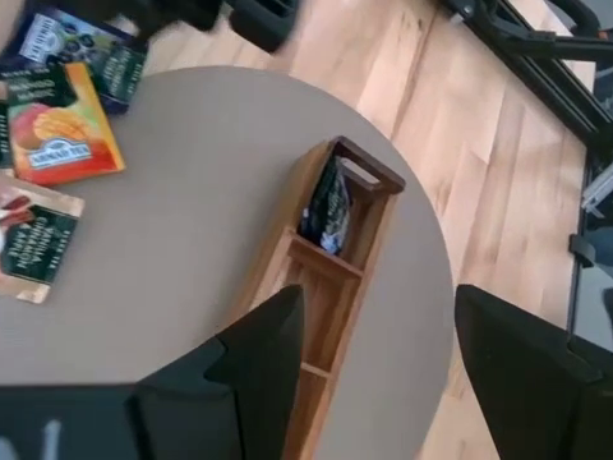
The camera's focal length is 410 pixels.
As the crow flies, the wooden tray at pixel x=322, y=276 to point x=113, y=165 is 0.17m.
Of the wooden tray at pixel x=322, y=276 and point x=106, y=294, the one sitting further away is the wooden tray at pixel x=322, y=276.
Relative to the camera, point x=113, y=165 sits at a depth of 0.29m.
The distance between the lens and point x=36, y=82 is 0.28m.
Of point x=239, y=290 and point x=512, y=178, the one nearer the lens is point x=239, y=290.
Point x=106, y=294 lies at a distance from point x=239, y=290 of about 0.09m.
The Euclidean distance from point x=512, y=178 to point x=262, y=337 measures 0.51m.
